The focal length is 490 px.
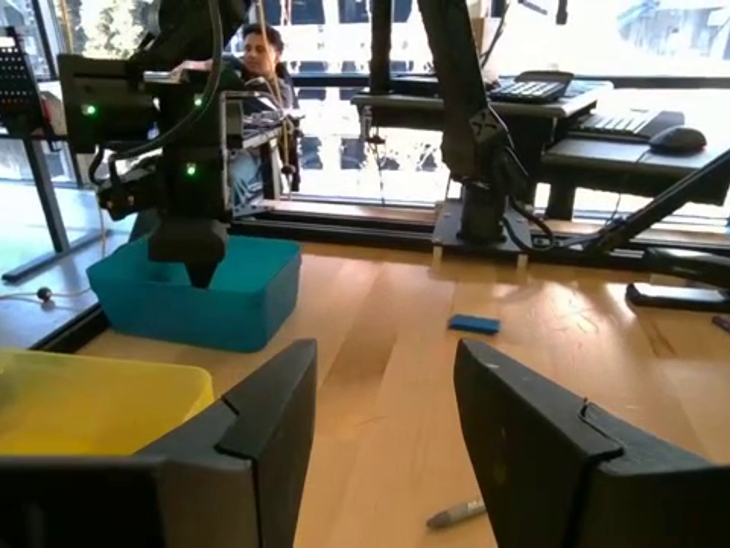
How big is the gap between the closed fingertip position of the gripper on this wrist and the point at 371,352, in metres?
0.359

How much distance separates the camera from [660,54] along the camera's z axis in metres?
3.085

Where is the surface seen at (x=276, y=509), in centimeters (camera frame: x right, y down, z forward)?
(-1.3, 3.4, 7.0)

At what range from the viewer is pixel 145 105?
15.46 inches

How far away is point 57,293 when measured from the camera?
8.171 ft

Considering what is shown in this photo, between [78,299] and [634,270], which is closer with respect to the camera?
[634,270]

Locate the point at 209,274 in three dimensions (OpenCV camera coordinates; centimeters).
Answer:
(-15.5, 0.1, 48.1)

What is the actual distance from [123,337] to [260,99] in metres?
1.703

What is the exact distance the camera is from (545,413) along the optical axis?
0.071 metres

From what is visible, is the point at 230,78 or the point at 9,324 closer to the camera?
the point at 230,78

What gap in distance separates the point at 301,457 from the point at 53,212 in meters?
3.333

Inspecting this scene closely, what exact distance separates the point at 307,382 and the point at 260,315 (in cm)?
37.6

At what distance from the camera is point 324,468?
33.6cm

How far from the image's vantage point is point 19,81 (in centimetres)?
199.7

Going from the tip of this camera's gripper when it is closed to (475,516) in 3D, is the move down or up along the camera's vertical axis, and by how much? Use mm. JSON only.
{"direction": "down", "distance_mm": 129}

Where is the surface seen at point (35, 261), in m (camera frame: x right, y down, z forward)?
(-1.931, -0.075, 2.788)

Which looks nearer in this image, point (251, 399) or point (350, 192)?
point (251, 399)

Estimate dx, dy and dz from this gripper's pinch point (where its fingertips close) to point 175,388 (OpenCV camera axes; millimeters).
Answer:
(-134, 57, 216)

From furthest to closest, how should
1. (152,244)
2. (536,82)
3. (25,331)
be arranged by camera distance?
(25,331)
(536,82)
(152,244)

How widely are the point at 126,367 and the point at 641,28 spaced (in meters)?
3.626

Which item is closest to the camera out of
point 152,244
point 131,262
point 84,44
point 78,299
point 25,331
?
point 152,244

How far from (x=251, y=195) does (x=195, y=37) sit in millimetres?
2218

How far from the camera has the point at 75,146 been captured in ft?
1.252

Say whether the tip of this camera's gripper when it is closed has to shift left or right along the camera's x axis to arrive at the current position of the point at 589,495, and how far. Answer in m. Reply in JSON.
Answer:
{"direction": "right", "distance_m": 0.020}

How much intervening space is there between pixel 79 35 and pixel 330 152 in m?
1.941

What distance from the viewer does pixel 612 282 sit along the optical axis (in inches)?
23.64

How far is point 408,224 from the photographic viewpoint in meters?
0.730
